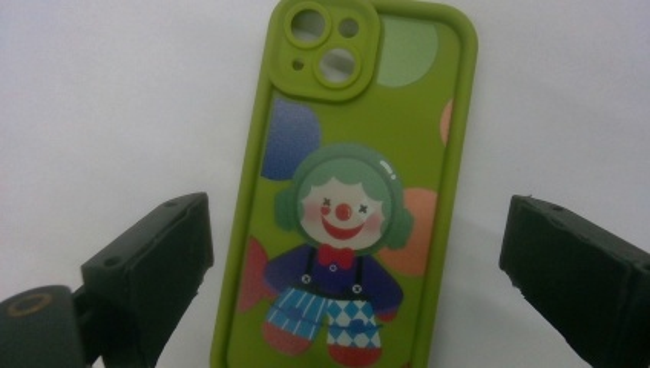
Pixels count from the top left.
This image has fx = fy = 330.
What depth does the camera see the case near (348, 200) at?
11.9 cm
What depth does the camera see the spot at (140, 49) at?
14.0 cm
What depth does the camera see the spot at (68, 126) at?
14.1 cm
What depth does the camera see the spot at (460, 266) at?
12.6 cm
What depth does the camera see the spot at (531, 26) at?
12.6 cm
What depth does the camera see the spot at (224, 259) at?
13.4 cm
